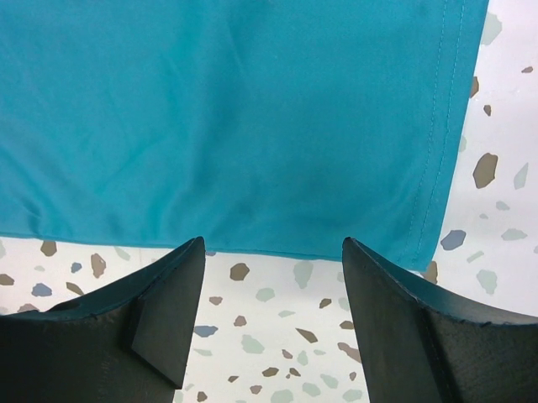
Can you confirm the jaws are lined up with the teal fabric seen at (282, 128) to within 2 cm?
yes

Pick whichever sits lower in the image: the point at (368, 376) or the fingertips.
the point at (368, 376)

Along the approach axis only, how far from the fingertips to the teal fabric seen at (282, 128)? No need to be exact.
3 in

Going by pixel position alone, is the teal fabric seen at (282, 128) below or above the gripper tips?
above

